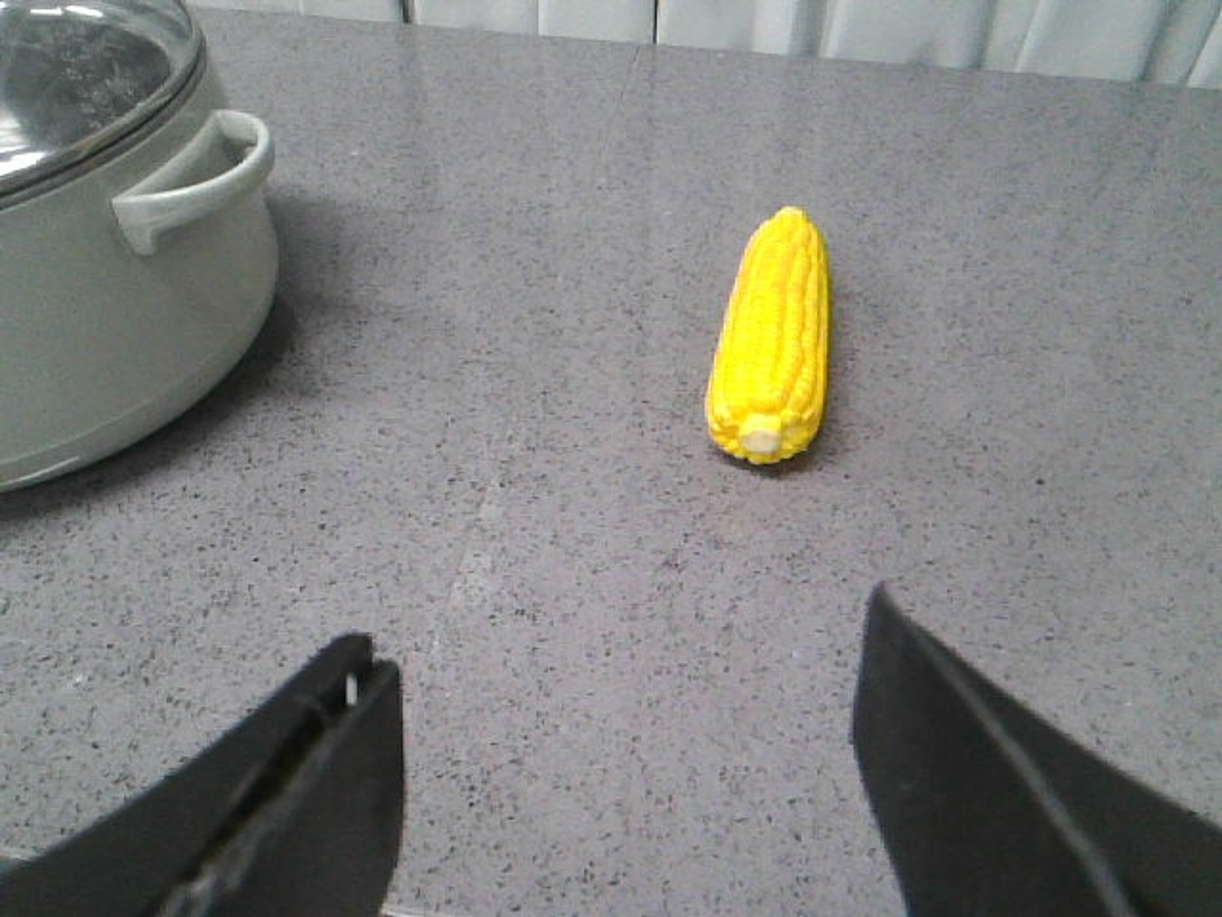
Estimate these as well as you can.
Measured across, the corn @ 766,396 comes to 5 centimeters.
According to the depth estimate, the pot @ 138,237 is 35 centimeters from the camera.
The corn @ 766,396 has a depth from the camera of 39 centimeters.
